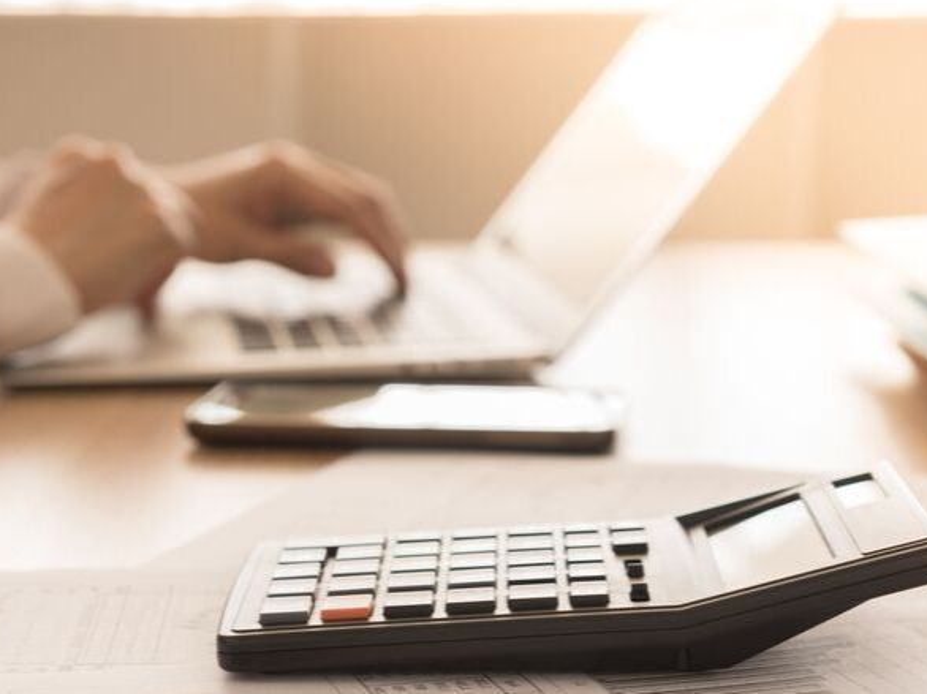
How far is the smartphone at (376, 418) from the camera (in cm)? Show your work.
Opposite edges: (184, 413), (621, 421)
Real size across the view ≈ 13.7 cm
Size in the image = √((621 − 184)² + (421 − 413)²) = 437 px
Focal length ≈ 2700 px
Depth = focal length × real size / size in the image = 2700 × 13.7 / 437 = 84.6 cm
